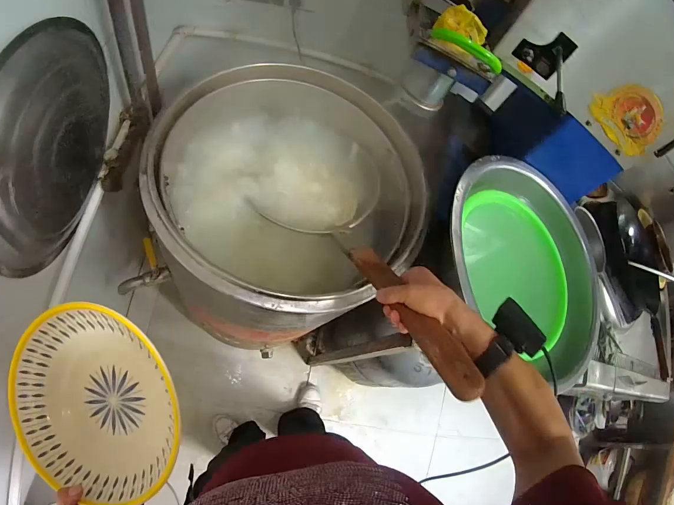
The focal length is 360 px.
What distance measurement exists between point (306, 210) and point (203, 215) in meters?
0.191

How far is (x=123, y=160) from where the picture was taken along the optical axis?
2.183ft

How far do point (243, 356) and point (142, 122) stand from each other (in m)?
0.843

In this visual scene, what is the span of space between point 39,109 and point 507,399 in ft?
2.222

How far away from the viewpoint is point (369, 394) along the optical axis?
1343 mm

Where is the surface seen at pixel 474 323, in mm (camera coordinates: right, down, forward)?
(152, 69, 365)

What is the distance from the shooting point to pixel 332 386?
4.206 ft

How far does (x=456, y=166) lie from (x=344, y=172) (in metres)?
0.240

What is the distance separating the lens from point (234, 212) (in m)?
0.638

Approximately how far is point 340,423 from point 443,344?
0.998 m

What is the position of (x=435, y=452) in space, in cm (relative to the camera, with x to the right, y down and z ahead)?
(47.2, 81.2, 134.1)

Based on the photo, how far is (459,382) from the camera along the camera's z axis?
315 millimetres

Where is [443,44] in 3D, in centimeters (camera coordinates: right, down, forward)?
(15.8, -27.3, 40.8)

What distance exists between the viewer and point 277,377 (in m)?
1.227

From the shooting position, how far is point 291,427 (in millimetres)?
1000

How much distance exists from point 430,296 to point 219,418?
3.363 ft

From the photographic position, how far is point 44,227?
0.438 metres

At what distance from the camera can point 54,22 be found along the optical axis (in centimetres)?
33.7
